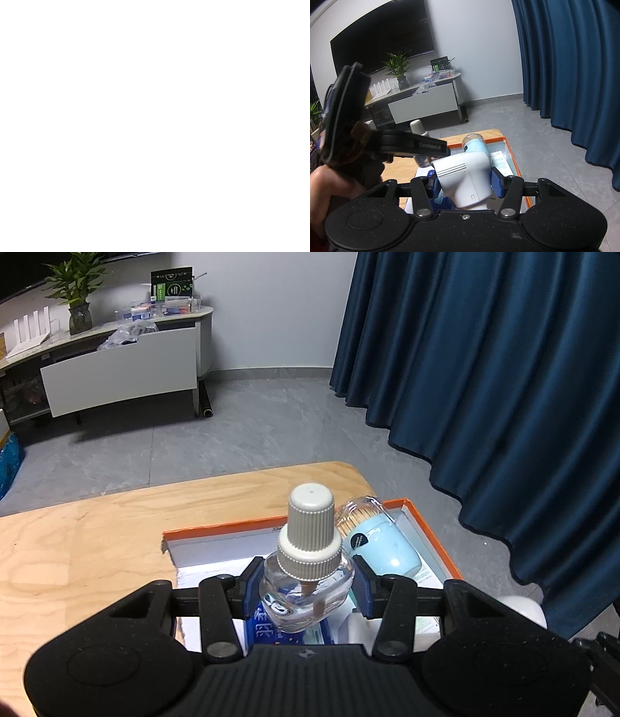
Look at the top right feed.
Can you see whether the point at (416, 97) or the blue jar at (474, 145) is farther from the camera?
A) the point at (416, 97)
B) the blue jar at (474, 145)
A
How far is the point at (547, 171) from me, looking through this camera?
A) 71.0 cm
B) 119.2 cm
A
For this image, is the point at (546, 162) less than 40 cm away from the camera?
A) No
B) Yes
A
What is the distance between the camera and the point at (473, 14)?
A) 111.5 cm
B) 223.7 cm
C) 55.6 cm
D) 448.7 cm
A
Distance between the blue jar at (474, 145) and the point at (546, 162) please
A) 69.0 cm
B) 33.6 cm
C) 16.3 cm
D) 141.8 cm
A
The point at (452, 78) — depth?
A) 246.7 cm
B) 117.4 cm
B
